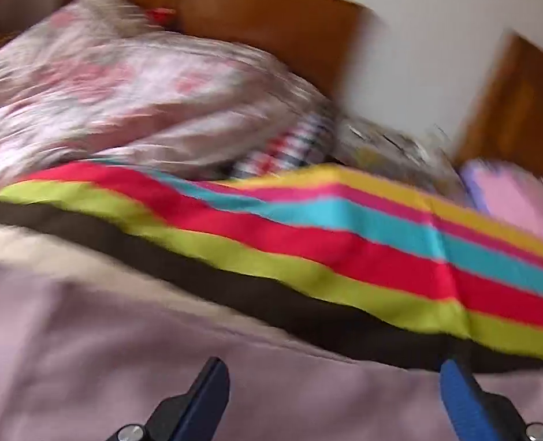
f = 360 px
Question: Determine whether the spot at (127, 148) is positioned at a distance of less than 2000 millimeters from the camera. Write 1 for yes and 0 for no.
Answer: 1

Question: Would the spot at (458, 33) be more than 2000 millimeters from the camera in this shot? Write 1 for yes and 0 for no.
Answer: 0

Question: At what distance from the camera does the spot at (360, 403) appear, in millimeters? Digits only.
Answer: 183

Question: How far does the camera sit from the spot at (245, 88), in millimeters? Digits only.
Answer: 1093

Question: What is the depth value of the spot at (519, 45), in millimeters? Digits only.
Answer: 1095

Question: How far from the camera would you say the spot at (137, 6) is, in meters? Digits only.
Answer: 1.286

